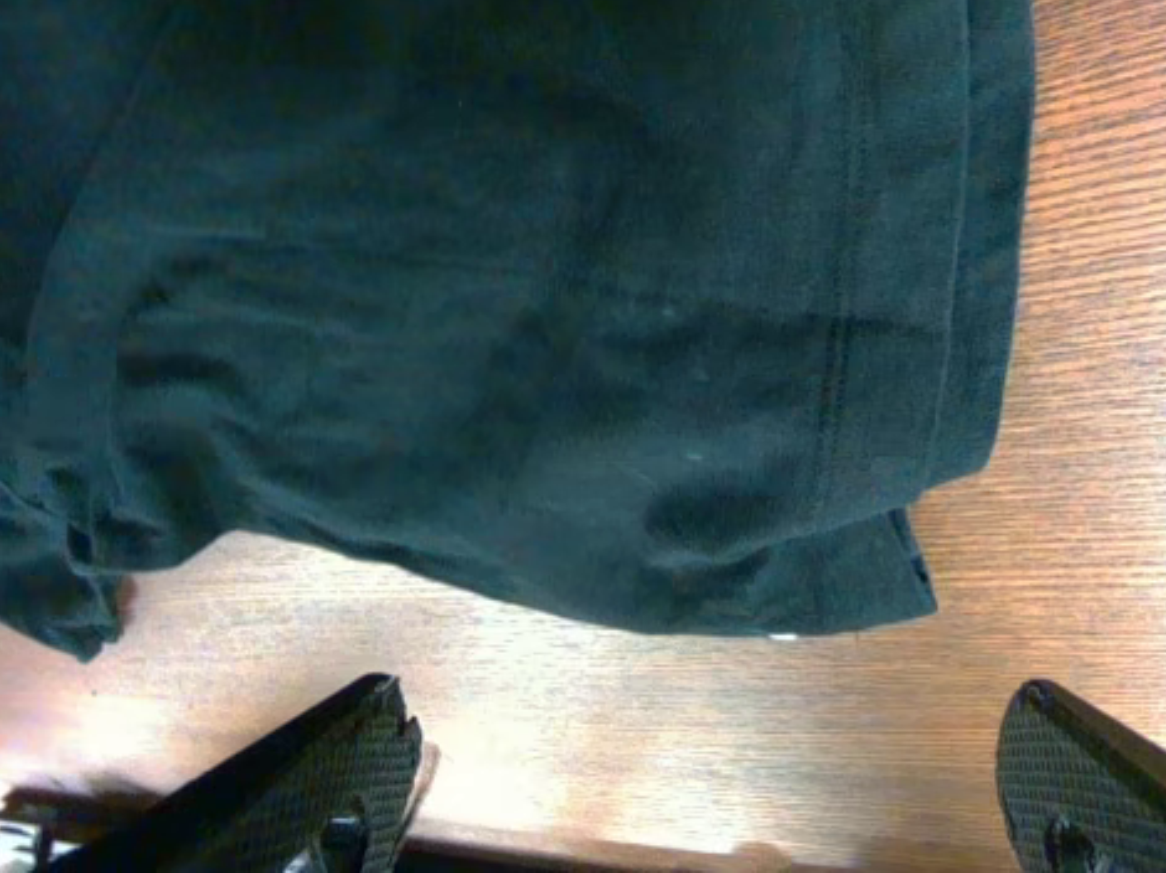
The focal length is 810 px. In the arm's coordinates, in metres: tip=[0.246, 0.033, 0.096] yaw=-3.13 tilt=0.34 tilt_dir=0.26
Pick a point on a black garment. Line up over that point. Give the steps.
Black garment: pixel (477, 281)
Going straight down, the gripper lands at: (860, 366)
Error right in the picture ≈ -0.100 m
Error up in the picture ≈ 0.007 m
Picture right, in the arm's axes = (cos(yaw), sin(yaw)) = (cos(-3.13), sin(-3.13)) = (-1.000, -0.012)
Picture up, in the arm's axes = (-sin(yaw), cos(yaw)) = (0.012, -1.000)
Move = error right × picture right + error up × picture up = -0.100 × (-1.000, -0.012) + 0.007 × (0.012, -1.000) = (0.100, -0.006) m
New position = tip + move = (0.246, 0.033) + (0.100, -0.006) = (0.346, 0.027) m
Length of the move = √(0.100² + (-0.006)²) = 0.100 m
Lined up before moving (within 0.02 m)? 0.100 ≥ 0.02, so no
